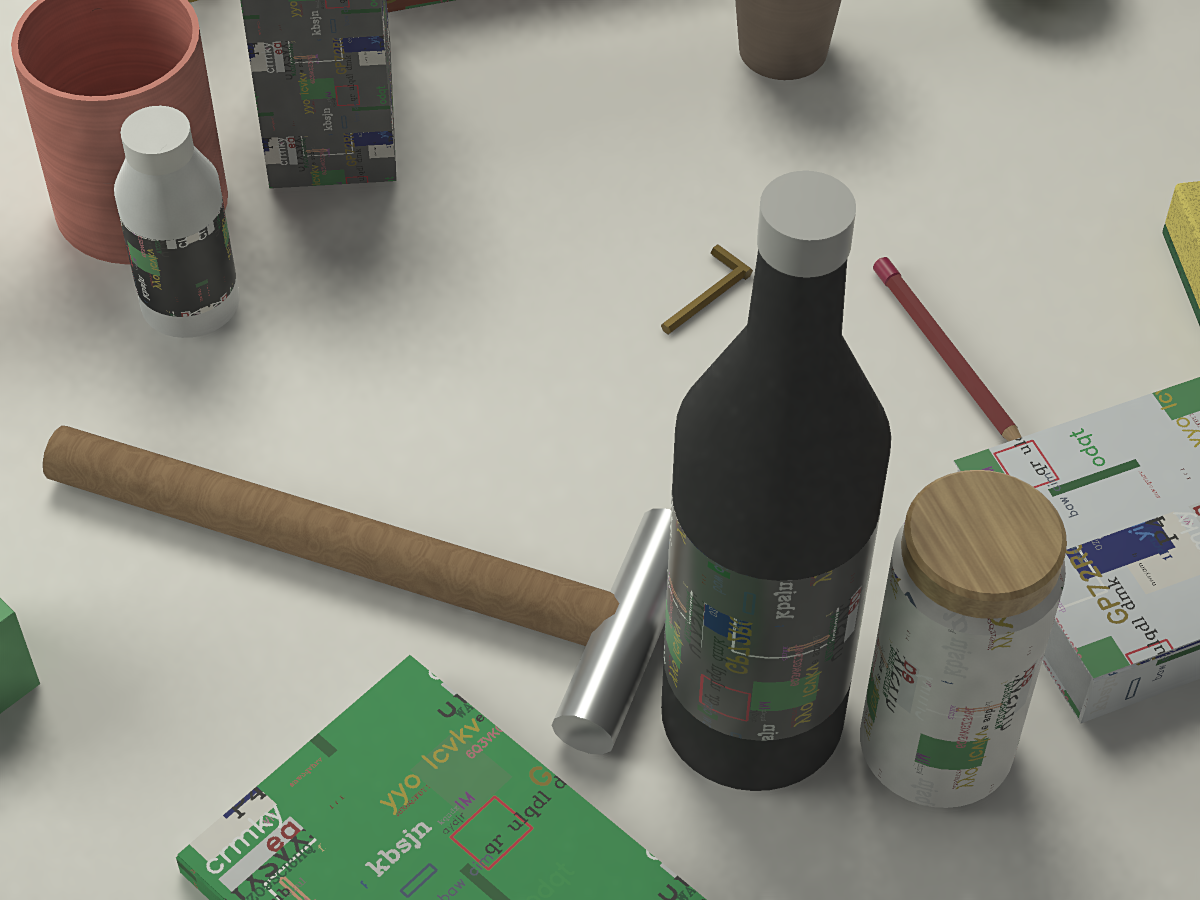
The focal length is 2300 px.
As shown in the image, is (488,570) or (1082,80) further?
(1082,80)

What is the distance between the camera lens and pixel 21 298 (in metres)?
1.094

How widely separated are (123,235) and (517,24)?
0.251 meters

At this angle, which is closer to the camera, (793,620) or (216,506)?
(793,620)

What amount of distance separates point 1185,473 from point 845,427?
0.274m

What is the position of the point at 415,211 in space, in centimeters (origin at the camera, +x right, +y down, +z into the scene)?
(-9.0, -11.7, 113.0)

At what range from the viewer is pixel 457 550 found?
3.200 feet

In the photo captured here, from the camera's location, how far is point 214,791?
93.1cm

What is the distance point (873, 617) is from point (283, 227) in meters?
0.354

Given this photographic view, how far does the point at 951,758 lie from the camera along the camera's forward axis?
35.08 inches

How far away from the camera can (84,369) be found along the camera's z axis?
1067mm

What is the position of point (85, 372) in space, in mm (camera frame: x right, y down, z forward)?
(-238, -36, 1066)

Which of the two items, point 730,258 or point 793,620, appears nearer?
point 793,620

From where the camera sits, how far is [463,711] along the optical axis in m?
0.939

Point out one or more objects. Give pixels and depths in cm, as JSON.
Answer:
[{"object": "hammer", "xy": [412, 566], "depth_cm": 97.2}, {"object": "jar", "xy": [962, 636], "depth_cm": 82.5}]

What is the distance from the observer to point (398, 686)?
0.946m

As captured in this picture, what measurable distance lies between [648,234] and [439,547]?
226 millimetres

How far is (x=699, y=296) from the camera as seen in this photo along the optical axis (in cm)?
108.9
